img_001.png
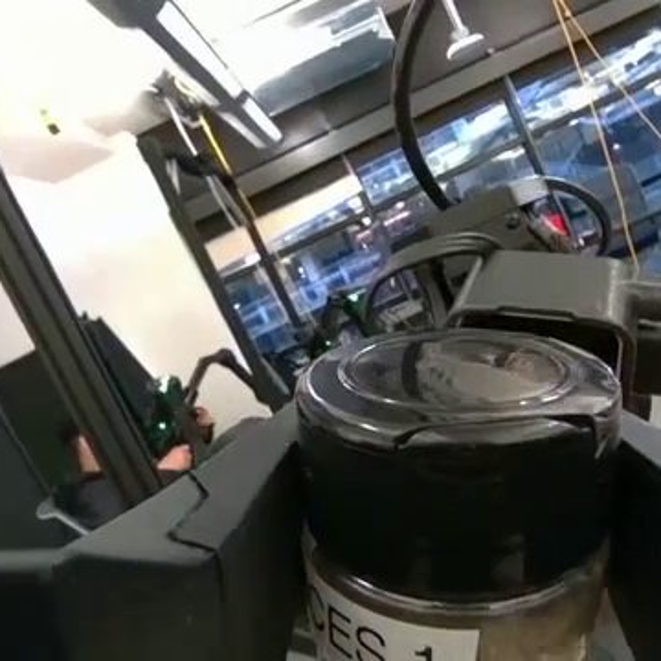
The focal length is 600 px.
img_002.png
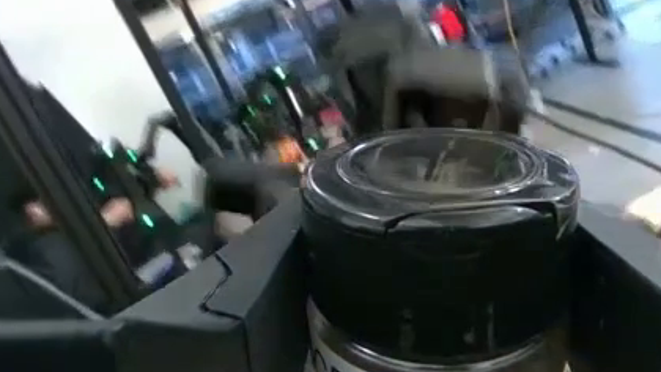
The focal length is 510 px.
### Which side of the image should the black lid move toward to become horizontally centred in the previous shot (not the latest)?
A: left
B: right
A

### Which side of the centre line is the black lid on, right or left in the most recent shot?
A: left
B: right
B

